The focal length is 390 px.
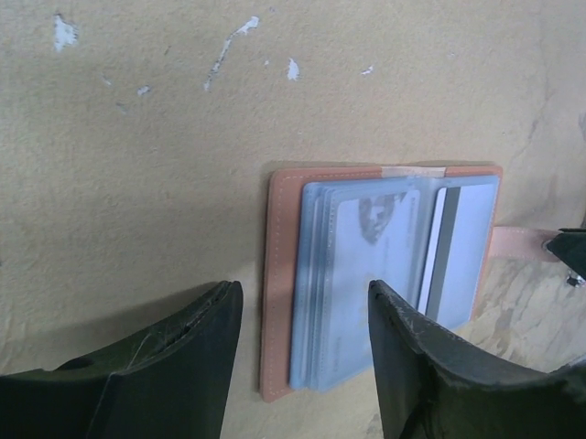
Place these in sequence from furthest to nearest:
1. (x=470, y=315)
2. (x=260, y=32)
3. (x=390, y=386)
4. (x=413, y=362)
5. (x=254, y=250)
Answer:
1. (x=470, y=315)
2. (x=254, y=250)
3. (x=260, y=32)
4. (x=390, y=386)
5. (x=413, y=362)

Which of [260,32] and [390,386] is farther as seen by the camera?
[260,32]

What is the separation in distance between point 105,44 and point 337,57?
8.1 centimetres

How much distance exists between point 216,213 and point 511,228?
204 mm

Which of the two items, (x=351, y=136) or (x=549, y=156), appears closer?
(x=351, y=136)

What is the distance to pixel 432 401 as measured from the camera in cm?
6.0

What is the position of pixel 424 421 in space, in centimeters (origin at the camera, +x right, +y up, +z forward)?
(2.3, -3.5, 6.5)

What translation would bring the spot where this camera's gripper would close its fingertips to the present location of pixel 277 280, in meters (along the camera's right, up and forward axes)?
(-0.010, 0.001, 0.018)

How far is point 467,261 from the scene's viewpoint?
22.2 centimetres

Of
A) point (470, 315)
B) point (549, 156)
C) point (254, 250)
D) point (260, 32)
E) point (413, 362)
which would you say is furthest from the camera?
point (549, 156)

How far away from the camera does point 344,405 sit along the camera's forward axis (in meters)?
0.214

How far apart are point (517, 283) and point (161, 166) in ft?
0.910

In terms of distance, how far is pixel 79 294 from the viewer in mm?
127

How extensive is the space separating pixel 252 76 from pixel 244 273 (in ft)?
0.242

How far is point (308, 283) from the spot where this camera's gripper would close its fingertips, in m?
0.016

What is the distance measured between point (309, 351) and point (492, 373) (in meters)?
0.118

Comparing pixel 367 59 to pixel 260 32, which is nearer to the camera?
pixel 260 32

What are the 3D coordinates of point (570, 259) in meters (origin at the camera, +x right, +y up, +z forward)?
(0.164, -0.024, 0.217)

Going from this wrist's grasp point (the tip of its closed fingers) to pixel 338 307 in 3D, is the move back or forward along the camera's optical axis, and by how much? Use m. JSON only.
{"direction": "forward", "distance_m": 0.023}

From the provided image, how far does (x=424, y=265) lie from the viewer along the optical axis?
7.81 inches

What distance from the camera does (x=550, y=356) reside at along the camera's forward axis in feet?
1.228

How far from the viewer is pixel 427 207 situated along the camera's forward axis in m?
0.189

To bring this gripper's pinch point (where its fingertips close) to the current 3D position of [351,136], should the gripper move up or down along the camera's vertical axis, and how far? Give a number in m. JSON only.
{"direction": "up", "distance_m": 0.062}

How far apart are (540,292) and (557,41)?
0.200 m

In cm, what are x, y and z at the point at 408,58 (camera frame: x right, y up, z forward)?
(5.2, 7.2, 17.3)

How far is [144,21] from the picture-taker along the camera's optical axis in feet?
0.383

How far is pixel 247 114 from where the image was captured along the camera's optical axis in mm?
141
